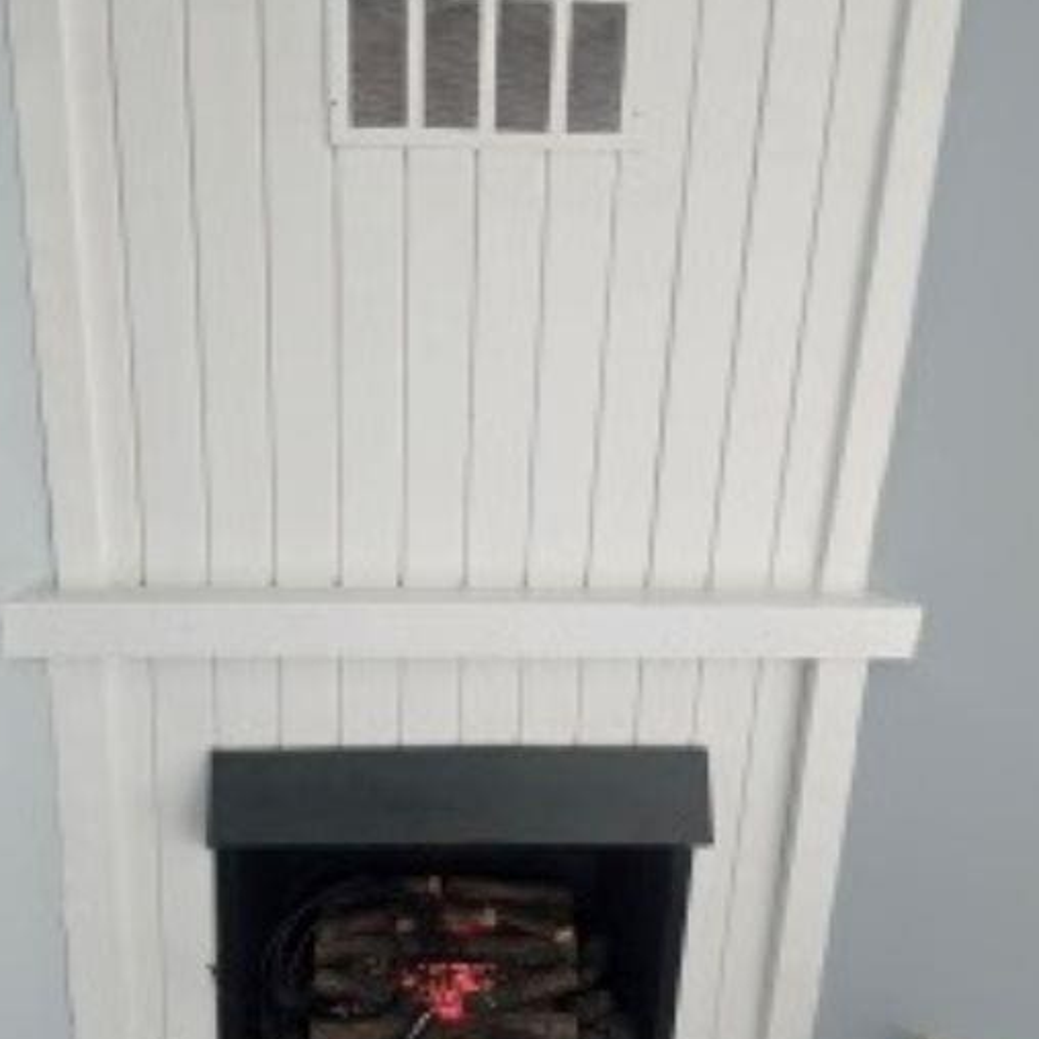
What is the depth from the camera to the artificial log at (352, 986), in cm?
226.2
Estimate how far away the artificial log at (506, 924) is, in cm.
228.9
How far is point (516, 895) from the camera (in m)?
2.289
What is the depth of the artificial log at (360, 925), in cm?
227.5
